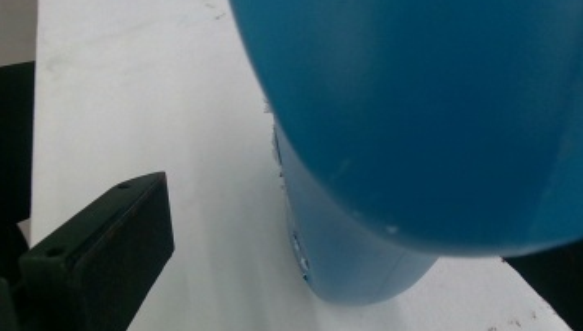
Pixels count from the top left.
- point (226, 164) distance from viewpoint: 7.8 inches
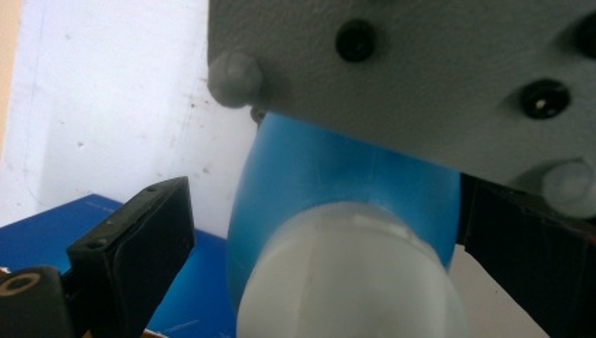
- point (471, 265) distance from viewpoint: 14.7 inches
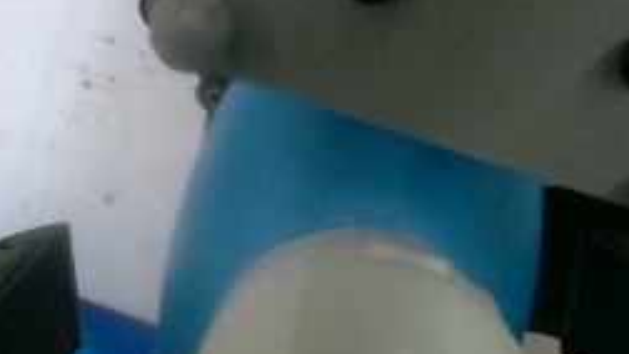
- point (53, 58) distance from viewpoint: 13.4 inches
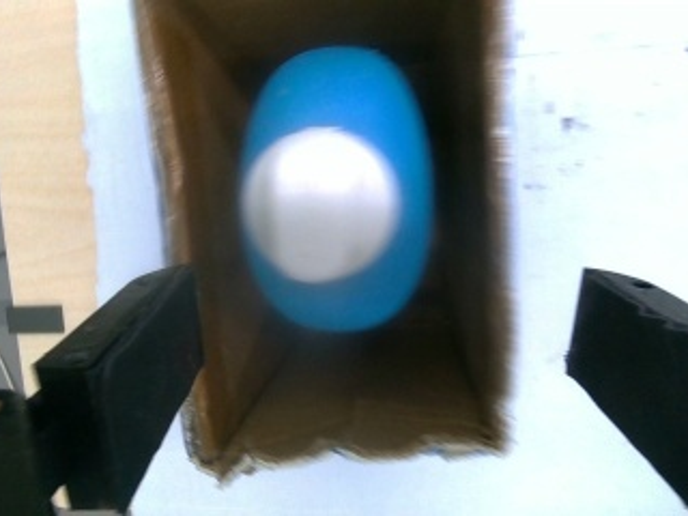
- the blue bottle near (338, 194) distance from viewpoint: 4.1 inches
